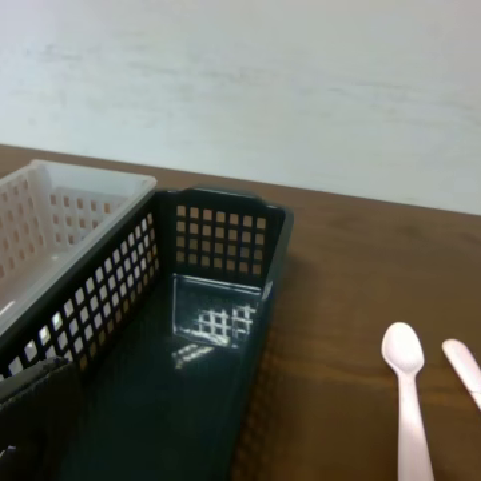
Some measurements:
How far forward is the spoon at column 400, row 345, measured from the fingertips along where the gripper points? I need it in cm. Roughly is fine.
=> about 21 centimetres
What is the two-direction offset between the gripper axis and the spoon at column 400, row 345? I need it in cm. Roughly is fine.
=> right by 10 centimetres, down by 15 centimetres
